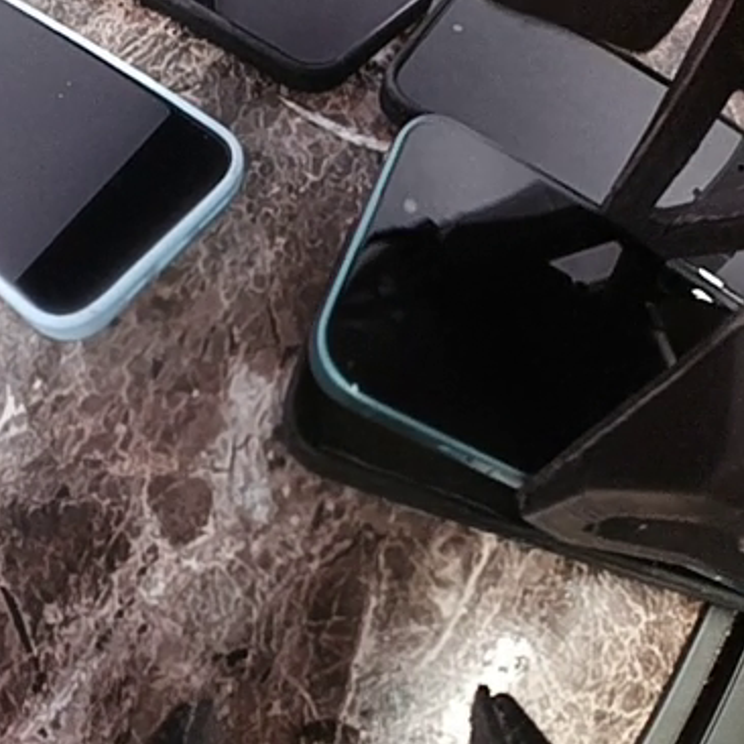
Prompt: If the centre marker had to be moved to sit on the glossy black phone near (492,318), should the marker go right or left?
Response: right

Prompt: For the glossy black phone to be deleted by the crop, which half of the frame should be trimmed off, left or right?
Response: right

